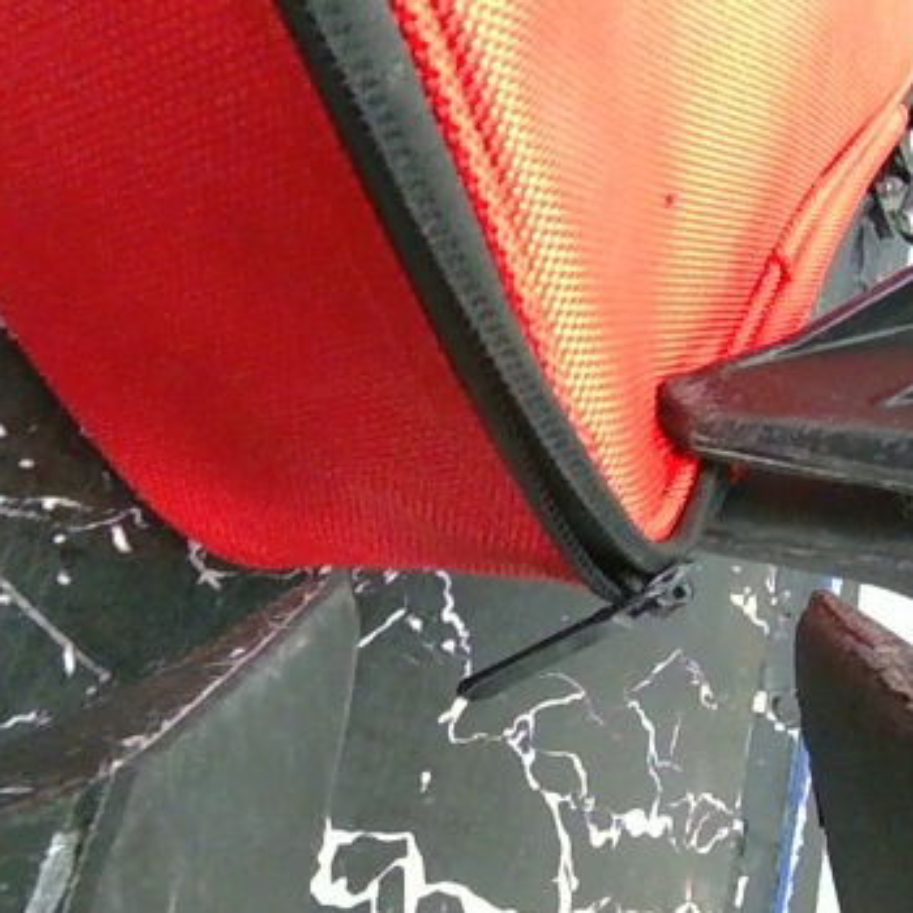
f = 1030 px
> How much lateral travel brings the tool tip in line with the red fabric located at column 669, row 48?
For the red fabric located at column 669, row 48: 0.014 meters right.
> Exercise: find the lateral displacement from the fingertips to the red case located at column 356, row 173.
For the red case: 0.022 meters left.
> how far ahead of the gripper tips is the red fabric located at column 669, row 48 along its axis
I'd say 0.074 meters.
> Find the depth of the red case.
Maybe 0.108 meters.
